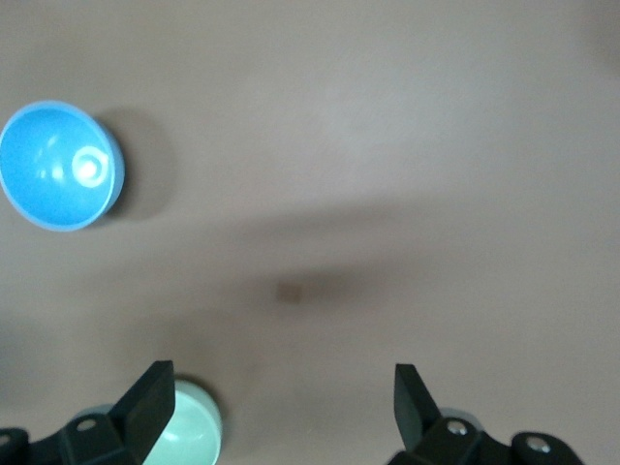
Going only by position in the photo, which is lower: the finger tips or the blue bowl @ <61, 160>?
The finger tips.

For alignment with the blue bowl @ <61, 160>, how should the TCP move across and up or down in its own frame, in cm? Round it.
28 cm to the left, 11 cm up.

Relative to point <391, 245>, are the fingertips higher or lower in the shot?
Lower.

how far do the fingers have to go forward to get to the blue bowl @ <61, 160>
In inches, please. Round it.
11 in.

